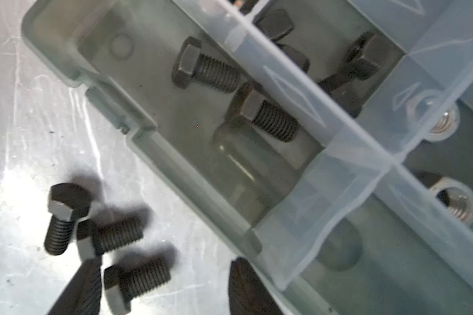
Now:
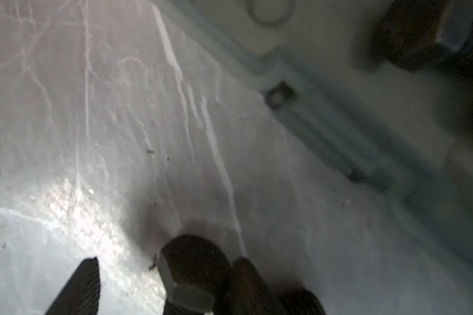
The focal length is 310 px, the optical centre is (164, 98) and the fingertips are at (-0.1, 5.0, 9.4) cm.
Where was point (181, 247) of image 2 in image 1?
[63, 188]
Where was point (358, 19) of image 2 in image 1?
[168, 58]
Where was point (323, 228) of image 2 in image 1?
[150, 180]
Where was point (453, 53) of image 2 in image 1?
[191, 76]
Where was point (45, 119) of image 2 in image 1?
out of view
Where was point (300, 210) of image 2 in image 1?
[137, 168]
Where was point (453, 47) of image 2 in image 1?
[188, 72]
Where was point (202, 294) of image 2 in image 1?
[65, 208]
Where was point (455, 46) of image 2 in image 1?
[189, 71]
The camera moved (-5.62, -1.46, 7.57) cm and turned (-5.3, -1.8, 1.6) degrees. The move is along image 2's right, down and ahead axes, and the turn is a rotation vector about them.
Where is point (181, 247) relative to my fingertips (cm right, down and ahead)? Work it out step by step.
In image 1: (63, 188)
Lens distortion: small
Corrected for the turn = (63, 188) rotated by (5.3, 1.8, -1.6) degrees = (78, 159)
Shift in x = 78 - 181 = -103 px
Pixels from centre = 78 - 164 = -86 px
Depth = (focal length * move right - pixels from centre * move ahead) / shift = (310 * (-5.62) - (-86) * 7.57) / (-103) = (-1742.2 - (-651.02)) / (-103) = -1091.18 / (-103) = 10.6 cm
Right of the camera ~ 0.6 cm
Down from the camera ~ 4.8 cm
From the fingertips = (right, down, depth) - fingertips = (0.6, 4.8, 10.6) - (-0.1, 5.0, 9.4) = (0.7, -0.2, 1.2) cm
Would the fingertips close on that exact spot? maybe
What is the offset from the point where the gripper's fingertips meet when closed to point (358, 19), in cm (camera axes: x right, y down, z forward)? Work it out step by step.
In image 1: (168, 58)
Lens distortion: small
Corrected for the turn = (168, 58) rotated by (5.3, 1.8, -1.6) degrees = (176, 28)
Shift in x = 176 - 358 = -182 px
Pixels from centre = 176 - 164 = 12 px
Depth = (focal length * move right - pixels from centre * move ahead) / shift = (310 * (-5.62) - 12 * 7.57) / (-182) = (-1742.2 - 90.84) / (-182) = -1833.04 / (-182) = 10.1 cm
Right of the camera ~ 6.3 cm
Down from the camera ~ -2.4 cm
From the fingertips = (right, down, depth) - fingertips = (6.3, -2.4, 10.1) - (-0.1, 5.0, 9.4) = (6.4, -7.4, 0.7) cm
Would the fingertips close on that exact spot? no
